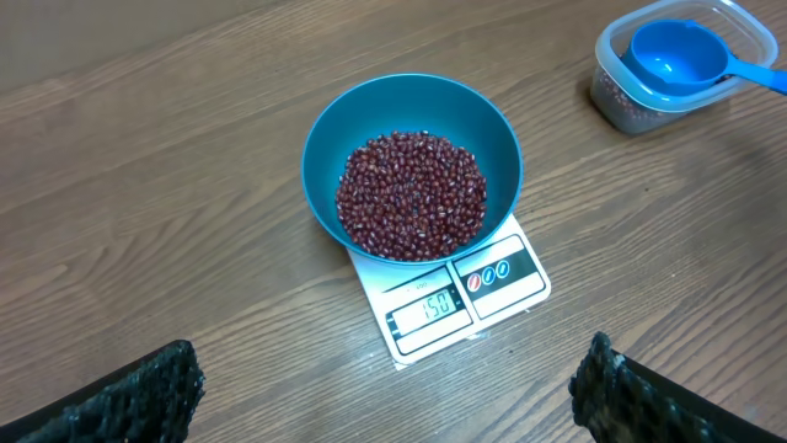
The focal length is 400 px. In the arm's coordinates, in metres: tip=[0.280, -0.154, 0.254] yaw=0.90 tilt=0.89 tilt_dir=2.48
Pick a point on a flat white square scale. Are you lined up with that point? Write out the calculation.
Flat white square scale: at (493, 277)
Going straight down, the gripper lands at: (394, 395)
Error right in the picture ≈ 0.086 m
Error up in the picture ≈ 0.095 m
Picture right, in the arm's axes = (cos(yaw), sin(yaw)) = (cos(0.90), sin(0.90)) = (0.622, 0.783)
Picture up, in the arm's axes = (-sin(yaw), cos(yaw)) = (-0.783, 0.622)
Move = error right × picture right + error up × picture up = 0.086 × (0.622, 0.783) + 0.095 × (-0.783, 0.622) = (-0.021, 0.126) m
Target = tip + move = (0.280, -0.154) + (-0.021, 0.126) = (0.259, -0.028) m
Length of the move = √((-0.021)² + 0.126²) = 0.128 m
Lined up (within 0.02 m)? 0.128 ≥ 0.02, so no
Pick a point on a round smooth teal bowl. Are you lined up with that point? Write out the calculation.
Round smooth teal bowl: at (368, 105)
Going straight down, the gripper lands at: (394, 395)
Error right in the picture ≈ -0.024 m
Error up in the picture ≈ 0.230 m
Picture right, in the arm's axes = (cos(yaw), sin(yaw)) = (cos(0.90), sin(0.90)) = (0.622, 0.783)
Picture up, in the arm's axes = (-sin(yaw), cos(yaw)) = (-0.783, 0.622)
Move = error right × picture right + error up × picture up = -0.024 × (0.622, 0.783) + 0.230 × (-0.783, 0.622) = (-0.195, 0.124) m
Target = tip + move = (0.280, -0.154) + (-0.195, 0.124) = (0.085, -0.030) m
Length of the move = √((-0.195)² + 0.124²) = 0.231 m
Lined up (within 0.02 m)? 0.231 ≥ 0.02, so no
